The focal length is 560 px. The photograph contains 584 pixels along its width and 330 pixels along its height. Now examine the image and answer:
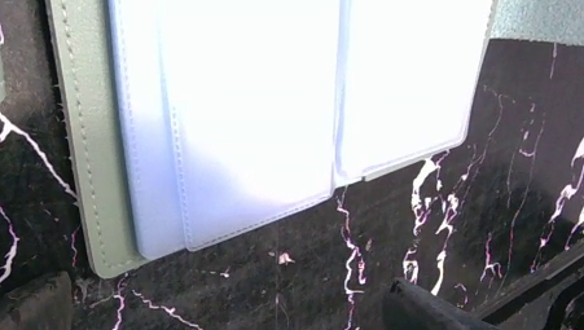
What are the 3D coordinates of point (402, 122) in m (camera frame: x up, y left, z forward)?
(0.014, -0.037, 0.196)

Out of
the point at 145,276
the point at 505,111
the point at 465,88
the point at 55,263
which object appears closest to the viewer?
the point at 55,263

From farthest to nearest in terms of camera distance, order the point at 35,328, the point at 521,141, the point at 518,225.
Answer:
1. the point at 518,225
2. the point at 521,141
3. the point at 35,328

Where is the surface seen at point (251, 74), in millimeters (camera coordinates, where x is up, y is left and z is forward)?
(23, 11, 148)

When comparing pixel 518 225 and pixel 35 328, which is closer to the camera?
pixel 35 328

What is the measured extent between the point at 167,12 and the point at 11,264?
0.072 metres

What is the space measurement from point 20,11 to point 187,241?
0.070 metres

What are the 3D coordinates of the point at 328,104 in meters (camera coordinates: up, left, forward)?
(0.018, -0.010, 0.170)

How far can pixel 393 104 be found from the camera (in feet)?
0.623

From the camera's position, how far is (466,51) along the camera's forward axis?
20.6cm

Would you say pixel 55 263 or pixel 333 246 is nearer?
pixel 55 263

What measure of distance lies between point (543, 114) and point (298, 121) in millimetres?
166

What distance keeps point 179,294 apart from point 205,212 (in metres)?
0.036

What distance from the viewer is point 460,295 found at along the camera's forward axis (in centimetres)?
30.1

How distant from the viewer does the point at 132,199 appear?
13.8cm

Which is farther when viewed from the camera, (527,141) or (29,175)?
(527,141)

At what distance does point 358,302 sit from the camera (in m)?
0.240

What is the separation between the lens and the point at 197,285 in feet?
0.577

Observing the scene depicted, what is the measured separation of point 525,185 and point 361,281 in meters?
0.117

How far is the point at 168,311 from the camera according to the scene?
0.172 meters

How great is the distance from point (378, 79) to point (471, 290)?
17.4 centimetres

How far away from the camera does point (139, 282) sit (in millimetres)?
160

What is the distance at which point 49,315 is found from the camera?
4.94 inches
